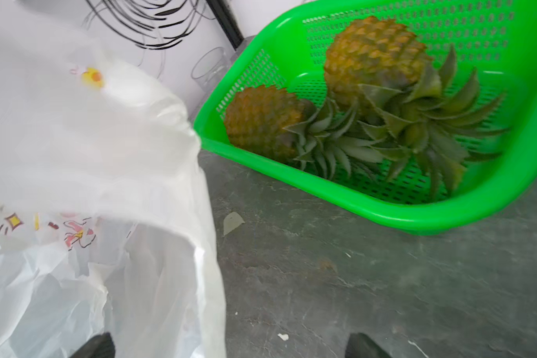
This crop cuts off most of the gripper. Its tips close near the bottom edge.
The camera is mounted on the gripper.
[request] Estimate the sideways and vertical offset of the larger pineapple from the gripper's line of sight. Use centimetres.
[reply] 14.2 to the right; 8.8 up
[request] How far is the larger pineapple from me, looking through this camera? Use centimetres. Just the number.
[reply] 27.2
